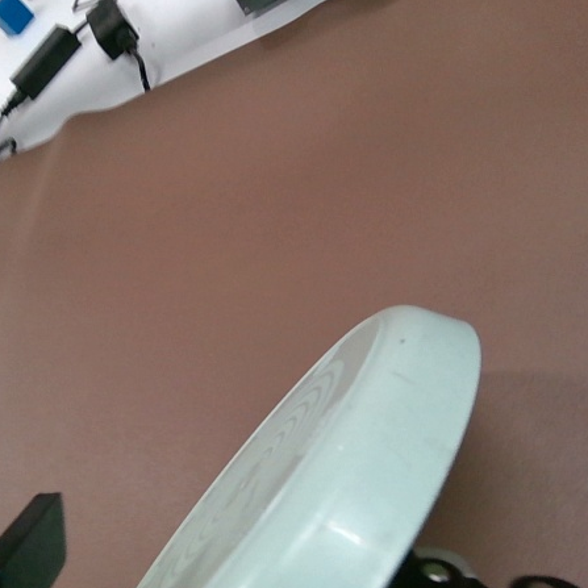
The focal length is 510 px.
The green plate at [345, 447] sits 0.074 m from the gripper's fingertips.
